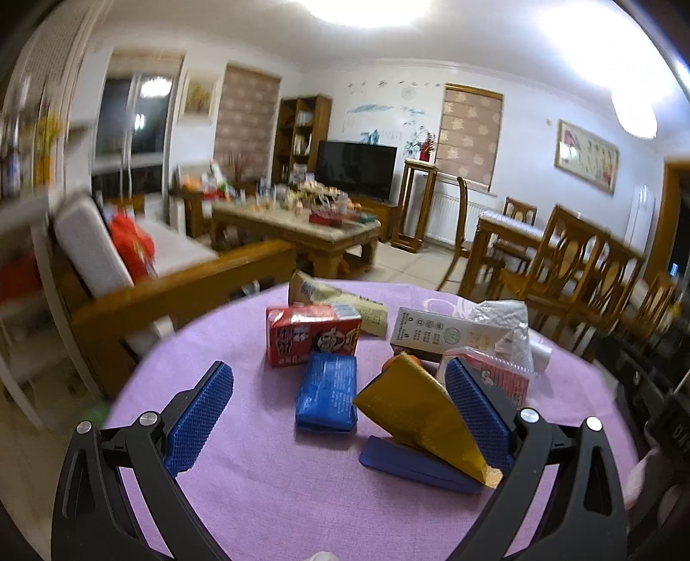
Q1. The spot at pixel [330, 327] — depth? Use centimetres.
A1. 27cm

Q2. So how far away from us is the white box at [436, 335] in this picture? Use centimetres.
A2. 25cm

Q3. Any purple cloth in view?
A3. yes

